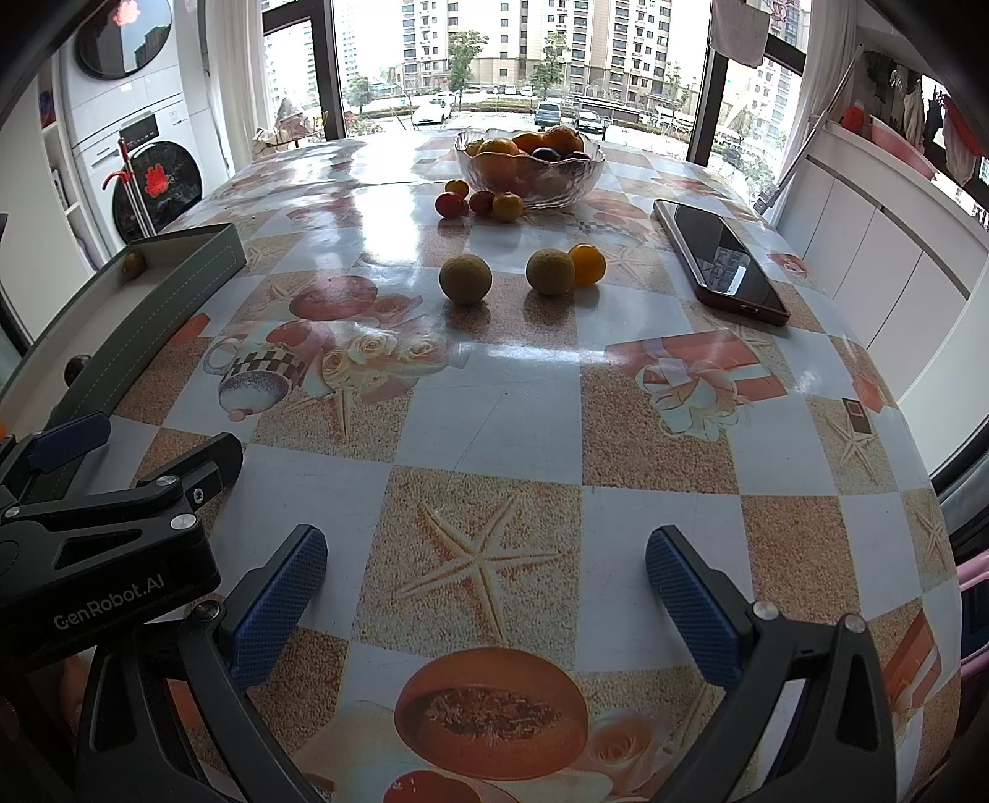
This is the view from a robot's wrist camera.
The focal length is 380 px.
If this photo were flipped left-to-right, would the brown-green round fruit at column 465, row 274 be to the right or left of the dark phone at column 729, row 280?
(A) right (B) left
=> A
Cropping steadily from the right border, which object starts losing pixels first: the brown-green round fruit at column 465, row 274 or the dark phone?
(A) the brown-green round fruit (B) the dark phone
=> B
